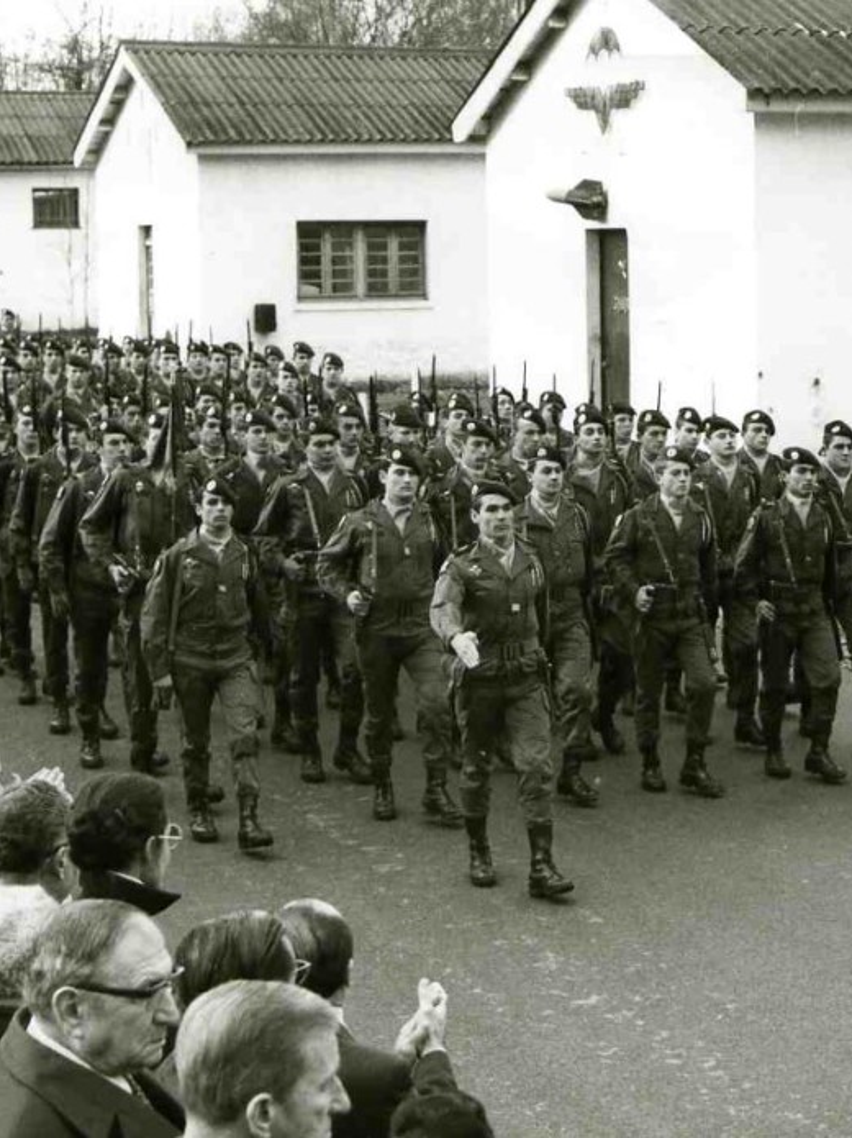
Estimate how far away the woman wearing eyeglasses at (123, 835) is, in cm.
607.4
